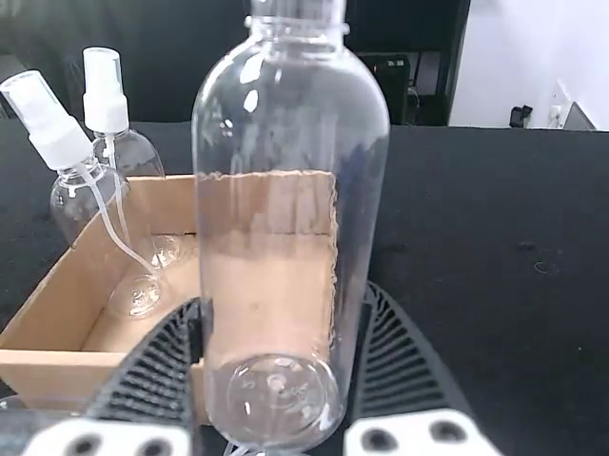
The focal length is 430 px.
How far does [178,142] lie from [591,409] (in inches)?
15.70

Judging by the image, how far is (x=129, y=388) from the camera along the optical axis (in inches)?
3.43

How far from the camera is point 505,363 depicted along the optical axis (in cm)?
22.9

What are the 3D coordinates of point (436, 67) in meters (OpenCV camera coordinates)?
(0.508, -0.579, 1.603)

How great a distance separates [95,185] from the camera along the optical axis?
23.4 cm

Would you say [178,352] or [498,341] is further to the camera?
[498,341]

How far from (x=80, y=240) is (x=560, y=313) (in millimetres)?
277

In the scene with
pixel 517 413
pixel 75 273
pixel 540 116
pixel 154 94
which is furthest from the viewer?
pixel 540 116

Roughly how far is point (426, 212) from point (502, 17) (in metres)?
1.396

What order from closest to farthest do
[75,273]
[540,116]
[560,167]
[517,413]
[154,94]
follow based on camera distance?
1. [517,413]
2. [75,273]
3. [560,167]
4. [154,94]
5. [540,116]

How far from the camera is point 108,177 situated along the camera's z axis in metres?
0.239

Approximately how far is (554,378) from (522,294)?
2.11 inches

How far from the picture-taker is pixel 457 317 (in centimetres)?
25.3

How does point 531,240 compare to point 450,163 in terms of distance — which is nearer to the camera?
point 531,240

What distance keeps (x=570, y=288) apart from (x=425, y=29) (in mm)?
1478

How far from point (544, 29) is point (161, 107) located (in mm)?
1127

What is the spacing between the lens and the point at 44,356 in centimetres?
20.9

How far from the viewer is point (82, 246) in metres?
0.248

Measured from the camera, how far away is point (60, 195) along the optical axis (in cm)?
23.0

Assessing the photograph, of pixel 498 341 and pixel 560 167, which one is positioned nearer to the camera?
pixel 498 341

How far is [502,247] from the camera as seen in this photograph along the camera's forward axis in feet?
0.947

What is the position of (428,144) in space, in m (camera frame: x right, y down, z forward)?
(0.117, -0.071, 0.389)

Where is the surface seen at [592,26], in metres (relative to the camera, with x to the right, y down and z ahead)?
(0.675, -0.456, 0.987)
